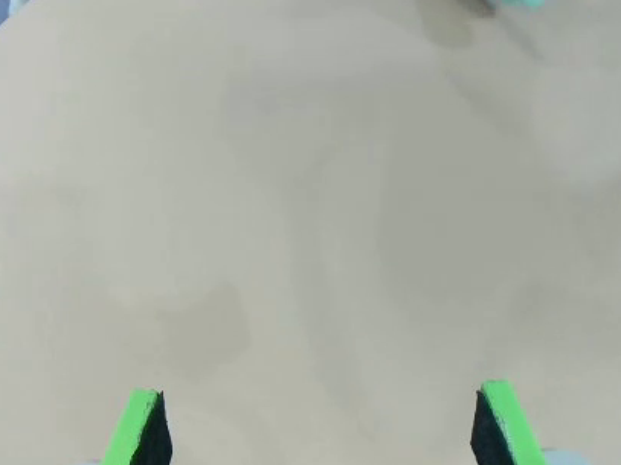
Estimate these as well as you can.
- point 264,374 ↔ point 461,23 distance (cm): 32
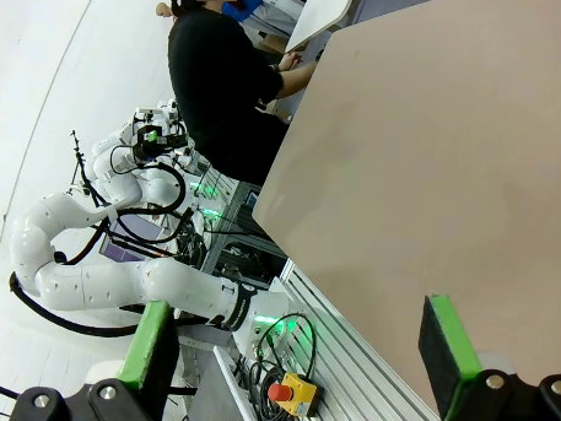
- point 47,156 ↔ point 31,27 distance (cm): 152
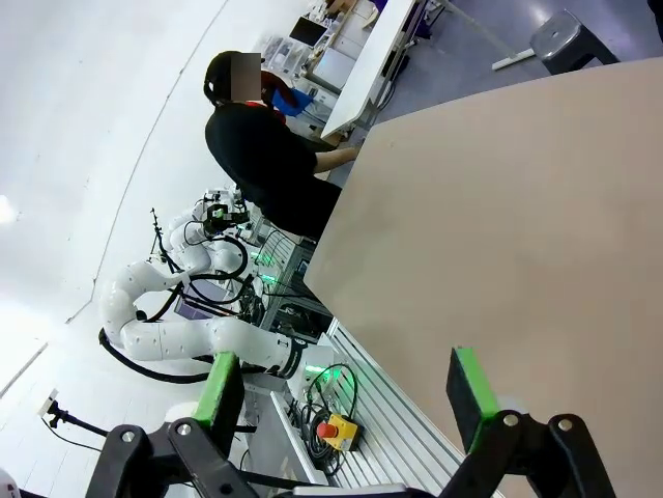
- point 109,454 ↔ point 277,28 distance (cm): 586
